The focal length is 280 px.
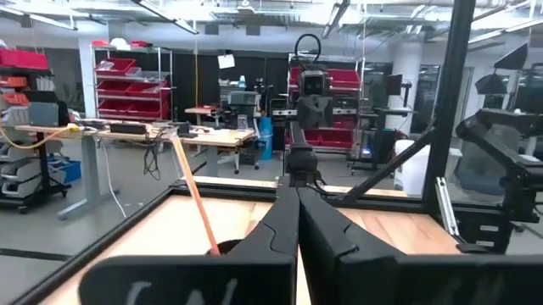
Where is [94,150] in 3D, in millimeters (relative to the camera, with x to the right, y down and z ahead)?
(-1663, -44, 2529)

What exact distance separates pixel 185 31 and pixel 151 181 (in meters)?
2.655

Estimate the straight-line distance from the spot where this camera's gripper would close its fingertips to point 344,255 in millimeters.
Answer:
52

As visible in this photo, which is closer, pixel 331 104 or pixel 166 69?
pixel 331 104

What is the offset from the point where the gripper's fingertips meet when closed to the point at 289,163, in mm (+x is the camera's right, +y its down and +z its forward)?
(33, 5, 628)

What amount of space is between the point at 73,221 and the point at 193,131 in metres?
1.244

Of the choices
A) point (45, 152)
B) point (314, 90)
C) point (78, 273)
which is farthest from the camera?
point (45, 152)

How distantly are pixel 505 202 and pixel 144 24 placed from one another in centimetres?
510.1

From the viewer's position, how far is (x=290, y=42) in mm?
4412

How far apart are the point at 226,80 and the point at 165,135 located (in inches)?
96.63

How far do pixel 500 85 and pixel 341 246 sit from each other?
15.309 ft

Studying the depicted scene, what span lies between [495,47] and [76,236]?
18.523ft

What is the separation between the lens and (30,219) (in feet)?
7.291

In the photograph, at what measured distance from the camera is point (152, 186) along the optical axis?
294.4 centimetres

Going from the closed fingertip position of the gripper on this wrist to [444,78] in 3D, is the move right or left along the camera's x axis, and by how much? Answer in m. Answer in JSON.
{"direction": "right", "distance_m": 0.412}

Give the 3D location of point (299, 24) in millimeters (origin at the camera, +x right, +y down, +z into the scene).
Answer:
(405, -2088, 4383)

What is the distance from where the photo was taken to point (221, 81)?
13.399 feet

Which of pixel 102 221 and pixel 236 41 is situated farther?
pixel 236 41

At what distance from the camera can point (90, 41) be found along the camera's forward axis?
4.361 m

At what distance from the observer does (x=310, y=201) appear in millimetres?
91

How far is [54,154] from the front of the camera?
9.243 ft

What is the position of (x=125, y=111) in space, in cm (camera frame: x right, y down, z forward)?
(-226.4, -66.7, 415.9)

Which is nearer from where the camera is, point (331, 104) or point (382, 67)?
point (331, 104)

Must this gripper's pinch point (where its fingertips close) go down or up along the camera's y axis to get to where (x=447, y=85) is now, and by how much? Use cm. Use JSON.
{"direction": "up", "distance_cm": 19.2}

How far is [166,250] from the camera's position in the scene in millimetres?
524

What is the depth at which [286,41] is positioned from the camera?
4413 millimetres

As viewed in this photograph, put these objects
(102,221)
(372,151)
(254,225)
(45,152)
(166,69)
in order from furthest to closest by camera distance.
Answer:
1. (166,69)
2. (372,151)
3. (45,152)
4. (102,221)
5. (254,225)
